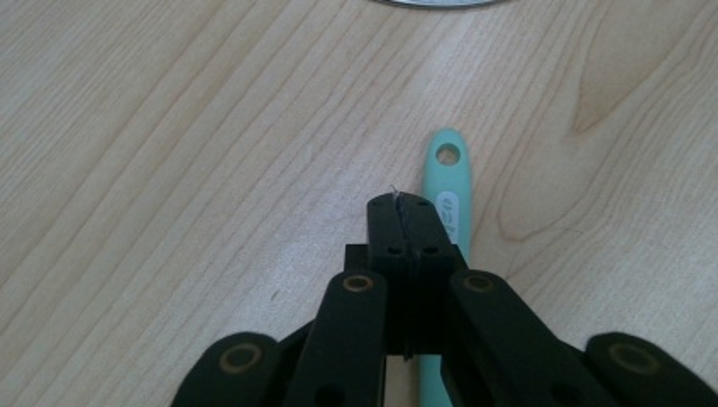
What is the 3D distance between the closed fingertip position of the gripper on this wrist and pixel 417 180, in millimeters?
21

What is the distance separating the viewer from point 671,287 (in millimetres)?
112

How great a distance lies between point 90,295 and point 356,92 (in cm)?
11.8

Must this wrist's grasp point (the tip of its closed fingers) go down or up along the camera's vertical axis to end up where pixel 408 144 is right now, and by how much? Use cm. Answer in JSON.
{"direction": "up", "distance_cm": 2.7}

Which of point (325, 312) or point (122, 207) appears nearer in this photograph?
point (325, 312)

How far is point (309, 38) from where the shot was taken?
0.133 metres

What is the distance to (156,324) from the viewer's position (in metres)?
0.125

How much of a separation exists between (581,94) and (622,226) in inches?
1.77

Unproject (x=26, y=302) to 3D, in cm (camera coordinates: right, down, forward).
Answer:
(-11.9, 3.5, 13.0)

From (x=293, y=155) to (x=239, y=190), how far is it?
0.89 inches

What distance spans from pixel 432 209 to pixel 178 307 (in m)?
0.093

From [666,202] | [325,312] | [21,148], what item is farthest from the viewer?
[21,148]

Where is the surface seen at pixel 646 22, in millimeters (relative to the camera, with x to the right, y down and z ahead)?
(96, -61, 122)

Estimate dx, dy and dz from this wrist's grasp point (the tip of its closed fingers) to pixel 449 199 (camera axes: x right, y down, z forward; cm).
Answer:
(1.9, -0.9, 0.5)

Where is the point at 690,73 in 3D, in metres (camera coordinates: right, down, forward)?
(0.108, -0.042, 0.119)

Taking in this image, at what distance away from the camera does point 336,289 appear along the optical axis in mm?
70

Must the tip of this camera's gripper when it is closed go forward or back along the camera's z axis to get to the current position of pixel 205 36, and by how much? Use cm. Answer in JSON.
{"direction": "forward", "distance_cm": 2.3}

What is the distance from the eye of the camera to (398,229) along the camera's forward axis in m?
0.087

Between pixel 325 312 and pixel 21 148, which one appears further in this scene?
pixel 21 148

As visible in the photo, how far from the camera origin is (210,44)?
0.136 meters

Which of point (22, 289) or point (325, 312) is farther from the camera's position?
point (22, 289)

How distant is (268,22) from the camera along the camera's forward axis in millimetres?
135

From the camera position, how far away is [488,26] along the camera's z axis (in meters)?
0.127

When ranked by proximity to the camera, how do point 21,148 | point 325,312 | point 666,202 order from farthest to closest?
point 21,148 > point 666,202 > point 325,312

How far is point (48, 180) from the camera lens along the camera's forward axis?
13.5 cm

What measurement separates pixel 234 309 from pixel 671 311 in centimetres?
13.8

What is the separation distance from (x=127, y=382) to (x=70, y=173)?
7.8 centimetres
